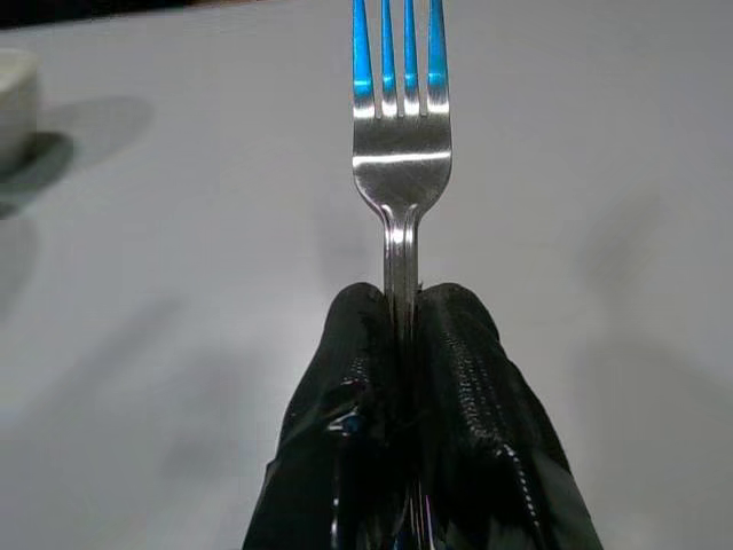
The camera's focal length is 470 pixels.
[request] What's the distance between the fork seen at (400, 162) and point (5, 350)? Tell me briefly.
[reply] approx 22.0cm
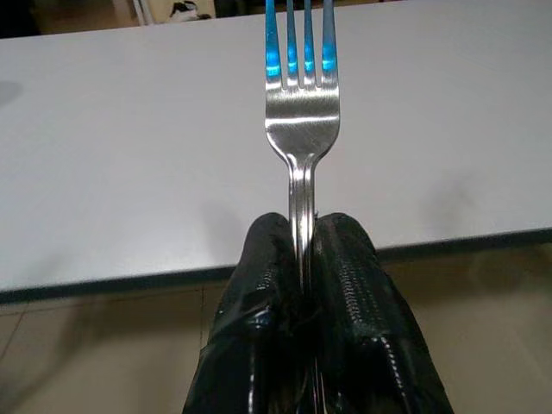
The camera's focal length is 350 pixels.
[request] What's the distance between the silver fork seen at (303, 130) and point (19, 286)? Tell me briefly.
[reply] approx 21.0cm
